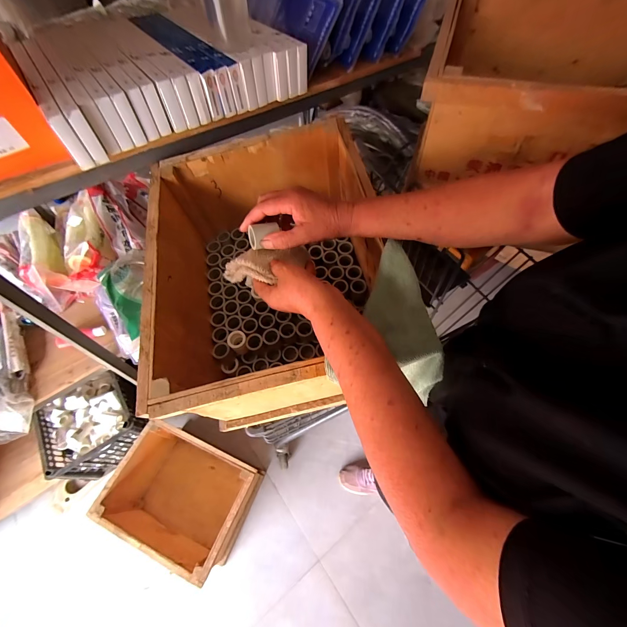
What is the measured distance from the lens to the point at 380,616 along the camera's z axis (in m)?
0.989

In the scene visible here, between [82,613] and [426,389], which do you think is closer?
[426,389]

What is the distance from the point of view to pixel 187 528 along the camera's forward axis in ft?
3.442

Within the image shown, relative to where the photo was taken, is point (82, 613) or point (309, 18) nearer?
point (309, 18)

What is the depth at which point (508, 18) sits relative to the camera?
51.2cm

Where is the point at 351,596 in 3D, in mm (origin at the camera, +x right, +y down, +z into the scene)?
(131, 984, 1005)

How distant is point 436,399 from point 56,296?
1.061 meters

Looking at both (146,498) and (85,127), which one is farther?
(146,498)

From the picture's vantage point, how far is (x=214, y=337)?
0.546 metres

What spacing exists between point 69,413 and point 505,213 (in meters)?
1.325

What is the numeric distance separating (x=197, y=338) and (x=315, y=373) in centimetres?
26.5

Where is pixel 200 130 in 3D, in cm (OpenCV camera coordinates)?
(-20.0, -32.4, 51.2)

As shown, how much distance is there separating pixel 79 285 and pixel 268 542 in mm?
1082

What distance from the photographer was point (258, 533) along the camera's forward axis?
1077 mm

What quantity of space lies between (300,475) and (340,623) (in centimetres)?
46.5

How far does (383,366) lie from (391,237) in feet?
0.590

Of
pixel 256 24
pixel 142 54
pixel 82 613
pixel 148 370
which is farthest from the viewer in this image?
pixel 82 613

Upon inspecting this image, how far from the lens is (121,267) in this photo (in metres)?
0.757

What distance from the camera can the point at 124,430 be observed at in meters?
0.934

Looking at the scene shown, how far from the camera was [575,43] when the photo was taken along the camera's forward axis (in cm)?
50.6

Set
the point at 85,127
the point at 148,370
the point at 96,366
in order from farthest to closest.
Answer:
the point at 96,366 > the point at 85,127 > the point at 148,370

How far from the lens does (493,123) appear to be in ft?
1.301

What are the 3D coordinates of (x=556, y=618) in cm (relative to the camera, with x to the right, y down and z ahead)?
(11.0, 13.8, 13.2)
